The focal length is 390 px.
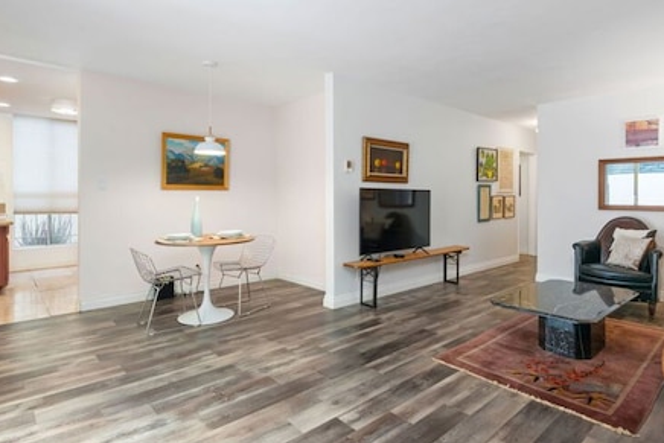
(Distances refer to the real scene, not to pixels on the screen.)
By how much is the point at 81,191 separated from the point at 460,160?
4961mm

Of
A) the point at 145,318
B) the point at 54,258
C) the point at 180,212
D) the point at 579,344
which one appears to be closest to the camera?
the point at 579,344

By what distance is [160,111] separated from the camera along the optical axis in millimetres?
4849

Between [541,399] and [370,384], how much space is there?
1.05 m

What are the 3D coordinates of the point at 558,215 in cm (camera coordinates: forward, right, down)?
(524, 318, -10)

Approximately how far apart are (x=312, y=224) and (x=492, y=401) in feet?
11.0

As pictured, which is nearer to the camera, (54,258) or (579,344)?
(579,344)

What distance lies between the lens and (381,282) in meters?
4.88

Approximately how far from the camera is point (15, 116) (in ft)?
21.5

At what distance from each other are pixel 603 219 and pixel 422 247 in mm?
2371

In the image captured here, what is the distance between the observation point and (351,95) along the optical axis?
14.5 ft

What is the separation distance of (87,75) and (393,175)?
360 centimetres

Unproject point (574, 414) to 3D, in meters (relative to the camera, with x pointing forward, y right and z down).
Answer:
(2.18, 1.38, 1.09)

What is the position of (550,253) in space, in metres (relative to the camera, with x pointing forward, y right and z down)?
(5.34, 3.11, 0.44)

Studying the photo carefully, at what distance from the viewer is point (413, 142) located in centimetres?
519

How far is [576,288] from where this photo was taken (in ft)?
11.5

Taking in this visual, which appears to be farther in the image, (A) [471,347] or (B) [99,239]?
(B) [99,239]

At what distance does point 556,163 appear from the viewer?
5.21m

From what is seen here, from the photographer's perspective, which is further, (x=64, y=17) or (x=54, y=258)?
(x=54, y=258)

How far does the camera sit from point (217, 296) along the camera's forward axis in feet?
16.4

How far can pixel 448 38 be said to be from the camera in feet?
10.5

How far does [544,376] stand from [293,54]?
3.35 m

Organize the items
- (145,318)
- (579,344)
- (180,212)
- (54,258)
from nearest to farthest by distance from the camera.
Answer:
(579,344) < (145,318) < (180,212) < (54,258)
